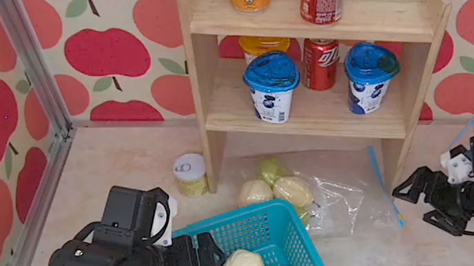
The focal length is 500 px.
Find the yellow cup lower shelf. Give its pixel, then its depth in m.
(251, 47), 0.932 m
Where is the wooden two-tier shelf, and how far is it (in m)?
(322, 115), 0.955 m
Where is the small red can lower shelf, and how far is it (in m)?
(319, 58), 0.922 m
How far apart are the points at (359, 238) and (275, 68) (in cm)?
38.5
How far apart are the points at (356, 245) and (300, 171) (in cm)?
21.7
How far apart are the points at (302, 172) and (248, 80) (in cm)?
32.1
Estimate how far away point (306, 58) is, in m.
0.936
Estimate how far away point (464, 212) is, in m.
0.833
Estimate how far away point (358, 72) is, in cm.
87.7
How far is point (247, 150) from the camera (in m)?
1.183
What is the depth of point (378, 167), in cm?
114.2
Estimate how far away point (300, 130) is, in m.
0.939
